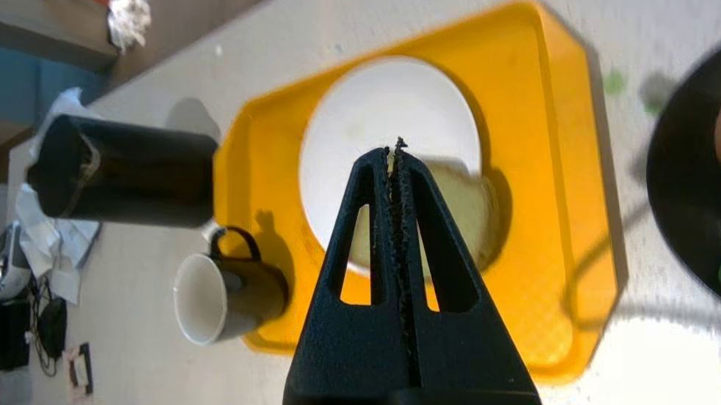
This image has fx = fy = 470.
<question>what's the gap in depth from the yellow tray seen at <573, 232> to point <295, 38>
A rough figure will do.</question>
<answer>21 cm.</answer>
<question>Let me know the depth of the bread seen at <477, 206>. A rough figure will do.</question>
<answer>36 cm.</answer>
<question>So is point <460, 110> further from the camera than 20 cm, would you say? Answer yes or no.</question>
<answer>Yes.</answer>
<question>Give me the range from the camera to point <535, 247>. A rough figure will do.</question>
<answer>37 cm.</answer>
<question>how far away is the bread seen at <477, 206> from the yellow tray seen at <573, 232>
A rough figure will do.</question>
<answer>7 cm.</answer>
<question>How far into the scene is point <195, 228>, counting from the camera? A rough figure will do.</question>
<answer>64 cm.</answer>
